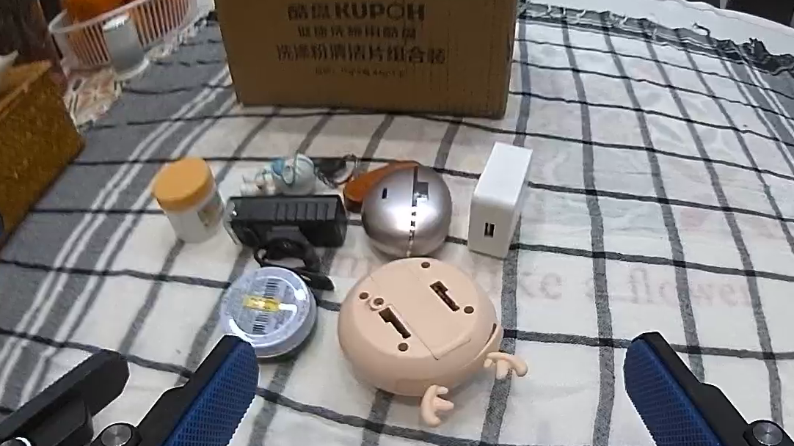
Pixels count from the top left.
Should the robot plan a narrower path for the cardboard box at <377, 6> than for the white charger at <499, 191>?
(A) yes (B) no
=> B
Which is safer from a crop that removes the top part of the photo, the white charger at <499, 191> or the round beige toy at <417, 327>?
(A) the white charger (B) the round beige toy
=> B
